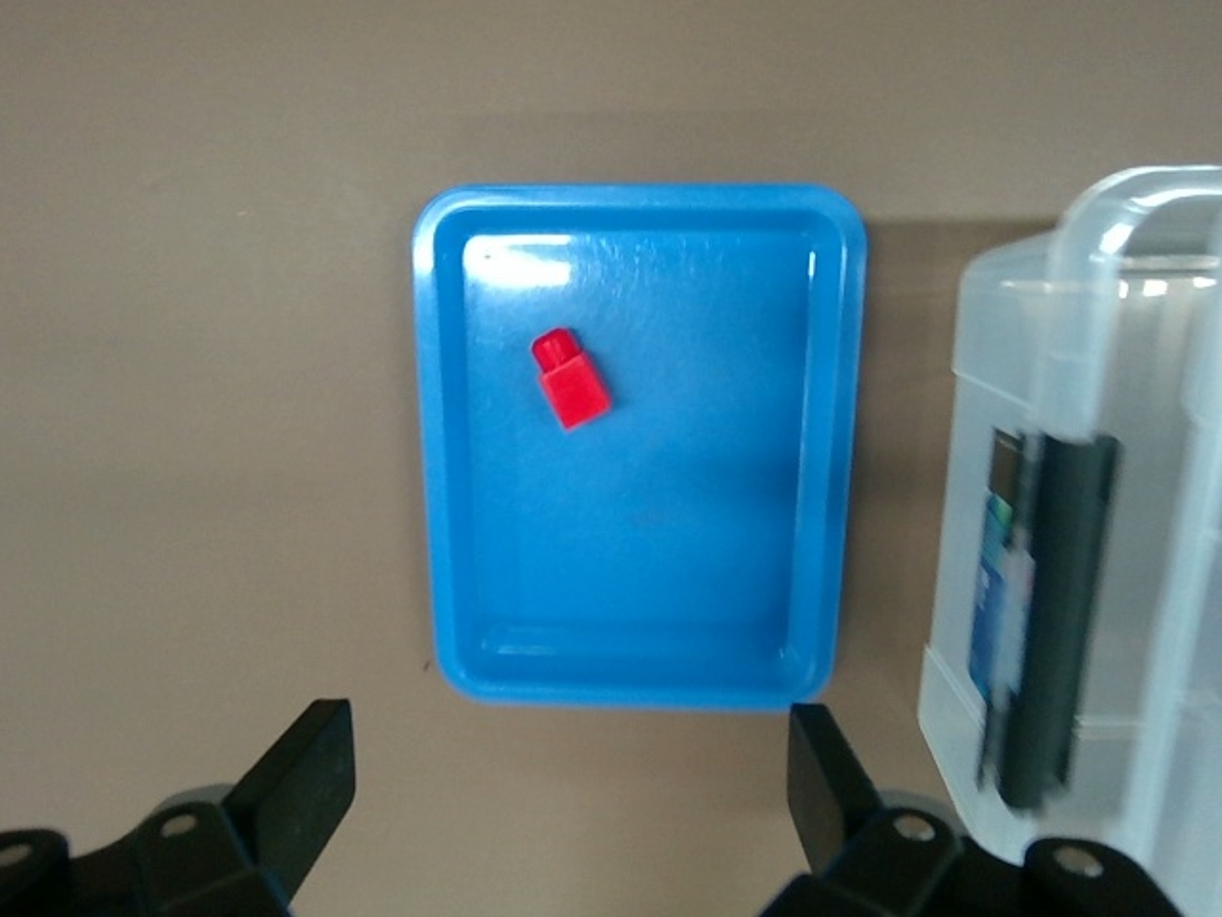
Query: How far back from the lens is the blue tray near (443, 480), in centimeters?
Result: 47.0 centimeters.
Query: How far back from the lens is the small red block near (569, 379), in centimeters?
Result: 44.8 centimeters.
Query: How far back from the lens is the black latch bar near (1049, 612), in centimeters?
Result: 31.9 centimeters.
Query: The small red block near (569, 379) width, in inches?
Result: 1.4 inches.
